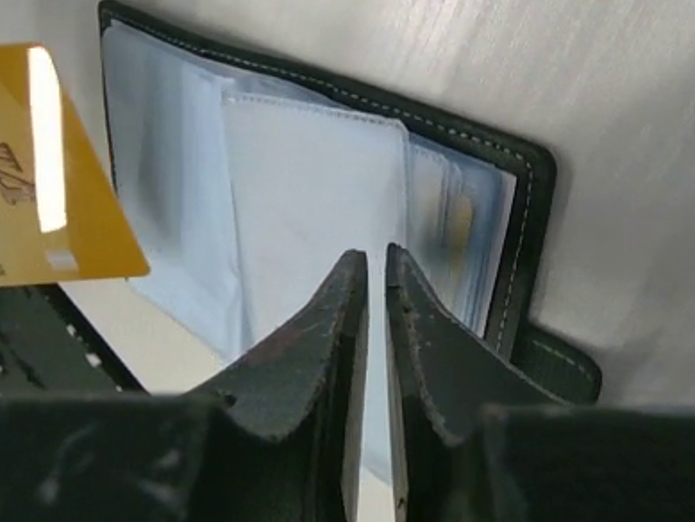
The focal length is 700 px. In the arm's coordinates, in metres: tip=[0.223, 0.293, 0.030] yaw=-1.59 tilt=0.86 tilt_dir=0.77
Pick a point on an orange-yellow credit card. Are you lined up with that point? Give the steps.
Orange-yellow credit card: at (4, 161)
Where the gripper would land if lowered straight down: (408, 247)
Offset right in the image ~ -0.109 m
Offset up in the image ~ 0.007 m
Image right, in the arm's axes = (cos(yaw), sin(yaw)) = (cos(-1.59), sin(-1.59)) = (-0.019, -1.000)
Image up, in the arm's axes = (-sin(yaw), cos(yaw)) = (1.000, -0.019)
Move = offset right * image right + offset up * image up = -0.109 * (-0.019, -1.000) + 0.007 * (1.000, -0.019) = (0.009, 0.109) m
New position = tip + move = (0.223, 0.293) + (0.009, 0.109) = (0.232, 0.402) m
Length of the move = sqrt(0.009**2 + 0.109**2) = 0.109 m
Lined up (within 0.02 m)? 0.109 >= 0.02, so no
